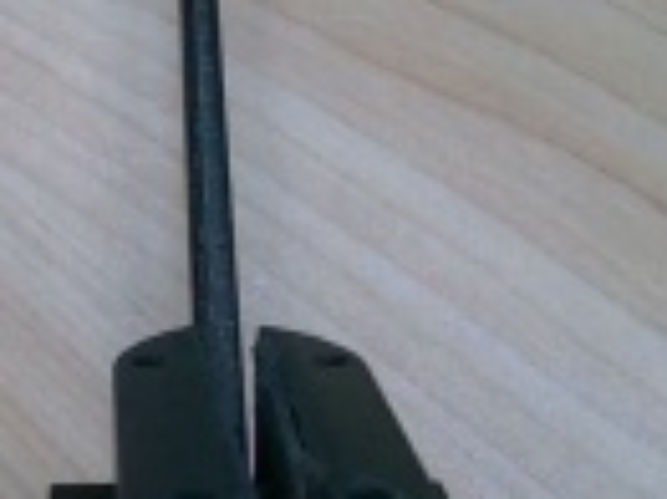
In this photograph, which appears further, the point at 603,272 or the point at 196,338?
the point at 603,272

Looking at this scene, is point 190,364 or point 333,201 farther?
point 333,201

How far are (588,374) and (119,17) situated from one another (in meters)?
0.081

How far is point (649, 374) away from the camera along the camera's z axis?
0.141 meters

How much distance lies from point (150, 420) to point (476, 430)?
0.057m

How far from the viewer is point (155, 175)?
0.481ft

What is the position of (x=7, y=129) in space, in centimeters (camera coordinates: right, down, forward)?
(-4.4, -1.6, 14.7)

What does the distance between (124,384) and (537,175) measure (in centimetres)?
8.1

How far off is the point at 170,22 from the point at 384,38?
0.031 m

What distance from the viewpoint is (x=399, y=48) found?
16.5cm

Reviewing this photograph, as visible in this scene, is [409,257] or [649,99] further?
[649,99]

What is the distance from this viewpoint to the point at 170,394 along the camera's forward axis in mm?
89

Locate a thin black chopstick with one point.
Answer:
[196, 38]

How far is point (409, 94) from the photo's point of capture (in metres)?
0.160

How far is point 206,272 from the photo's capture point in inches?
4.41

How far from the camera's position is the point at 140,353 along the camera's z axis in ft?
0.315

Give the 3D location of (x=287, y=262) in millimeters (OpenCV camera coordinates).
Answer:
(-6, 2, 142)

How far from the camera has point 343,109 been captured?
15.7 cm
